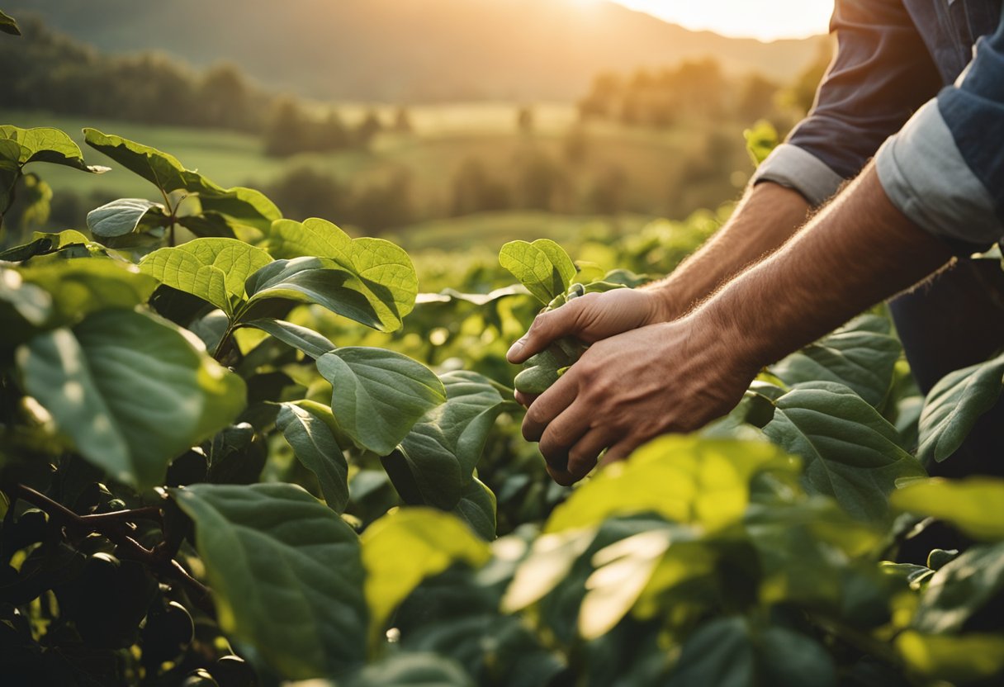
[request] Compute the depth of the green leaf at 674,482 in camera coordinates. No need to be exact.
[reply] The depth is 61 cm.
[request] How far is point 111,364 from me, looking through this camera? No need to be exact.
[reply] Point 111,364 sits about 66 cm away.
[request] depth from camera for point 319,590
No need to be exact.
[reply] Point 319,590 sits about 70 cm away.
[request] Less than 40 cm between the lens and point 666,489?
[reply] No
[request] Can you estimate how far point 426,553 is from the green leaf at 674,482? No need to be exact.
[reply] I get 16 cm.
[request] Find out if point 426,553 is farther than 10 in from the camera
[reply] Yes
